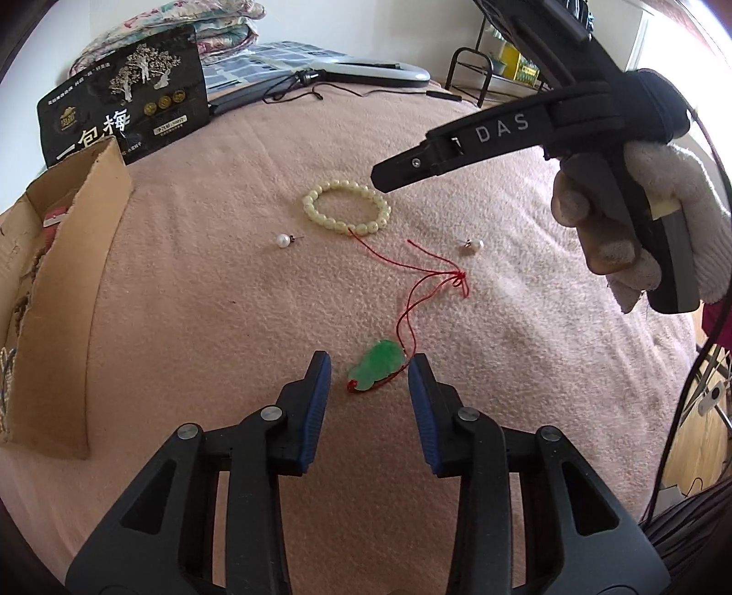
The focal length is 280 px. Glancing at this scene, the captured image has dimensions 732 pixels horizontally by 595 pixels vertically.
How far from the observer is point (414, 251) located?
178 millimetres

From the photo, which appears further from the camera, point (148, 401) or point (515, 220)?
point (515, 220)

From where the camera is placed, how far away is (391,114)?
31.9 centimetres

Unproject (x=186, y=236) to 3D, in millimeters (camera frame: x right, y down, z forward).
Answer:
(-125, -36, 165)

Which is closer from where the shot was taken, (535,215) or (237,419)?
(237,419)

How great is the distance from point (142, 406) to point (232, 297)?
0.08m

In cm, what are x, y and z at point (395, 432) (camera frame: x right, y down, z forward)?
(1.3, 6.4, 11.4)

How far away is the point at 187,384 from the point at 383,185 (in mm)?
148

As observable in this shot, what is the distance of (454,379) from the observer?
13.2 cm

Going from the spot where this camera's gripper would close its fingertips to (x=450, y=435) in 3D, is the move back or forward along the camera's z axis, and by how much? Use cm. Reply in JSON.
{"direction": "back", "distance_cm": 6.3}

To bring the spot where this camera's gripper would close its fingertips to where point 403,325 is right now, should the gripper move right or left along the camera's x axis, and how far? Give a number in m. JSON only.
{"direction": "right", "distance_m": 0.020}

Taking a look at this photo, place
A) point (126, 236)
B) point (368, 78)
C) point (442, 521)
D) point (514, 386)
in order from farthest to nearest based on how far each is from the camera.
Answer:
point (368, 78), point (126, 236), point (514, 386), point (442, 521)

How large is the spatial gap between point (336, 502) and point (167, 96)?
16.19 inches

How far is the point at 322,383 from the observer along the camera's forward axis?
96 mm

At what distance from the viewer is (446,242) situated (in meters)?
0.19

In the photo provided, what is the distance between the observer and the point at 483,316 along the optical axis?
0.508 feet

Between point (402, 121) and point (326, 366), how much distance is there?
319mm

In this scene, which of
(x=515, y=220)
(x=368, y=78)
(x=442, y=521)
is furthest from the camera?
(x=368, y=78)

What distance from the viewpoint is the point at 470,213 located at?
208mm

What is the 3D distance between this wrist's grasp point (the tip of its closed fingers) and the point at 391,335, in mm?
21

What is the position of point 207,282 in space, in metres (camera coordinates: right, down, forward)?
(-0.093, -0.003, 0.146)

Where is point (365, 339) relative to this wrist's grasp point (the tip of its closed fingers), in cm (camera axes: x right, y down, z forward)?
(0.0, -0.9, 0.9)

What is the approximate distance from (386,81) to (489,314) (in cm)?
44.6

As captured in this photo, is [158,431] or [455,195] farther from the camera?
[455,195]

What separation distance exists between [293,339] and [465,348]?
0.292 ft

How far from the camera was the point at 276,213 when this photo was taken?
0.19m

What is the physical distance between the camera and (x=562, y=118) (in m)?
0.07
